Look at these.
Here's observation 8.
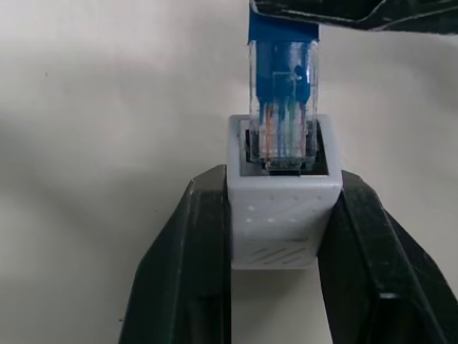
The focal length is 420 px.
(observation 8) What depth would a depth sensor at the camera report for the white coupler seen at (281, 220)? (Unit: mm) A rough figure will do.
~81 mm
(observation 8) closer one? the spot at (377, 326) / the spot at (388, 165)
the spot at (377, 326)
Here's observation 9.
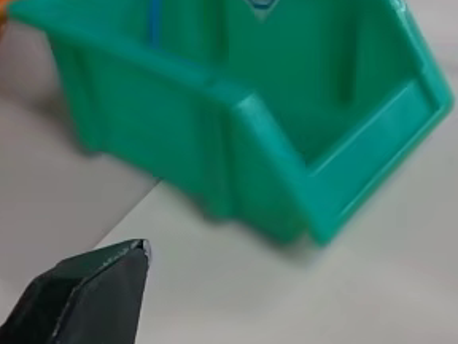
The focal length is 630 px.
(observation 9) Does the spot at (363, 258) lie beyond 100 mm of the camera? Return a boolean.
true
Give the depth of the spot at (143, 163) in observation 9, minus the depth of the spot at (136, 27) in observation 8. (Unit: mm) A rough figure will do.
187 mm
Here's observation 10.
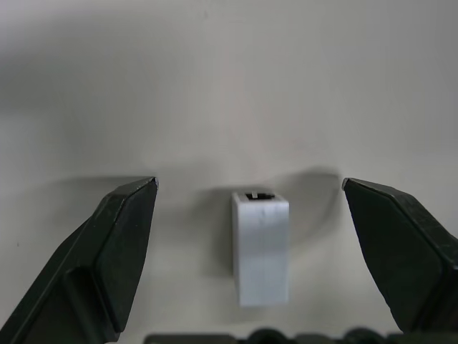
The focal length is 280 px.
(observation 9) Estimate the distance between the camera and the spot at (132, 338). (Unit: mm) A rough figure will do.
~93 mm
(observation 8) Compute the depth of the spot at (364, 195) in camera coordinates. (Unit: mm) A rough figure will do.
~79 mm
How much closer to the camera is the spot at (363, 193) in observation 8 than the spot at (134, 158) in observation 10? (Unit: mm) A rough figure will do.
21 mm
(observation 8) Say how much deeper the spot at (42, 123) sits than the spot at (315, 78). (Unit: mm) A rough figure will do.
~39 mm
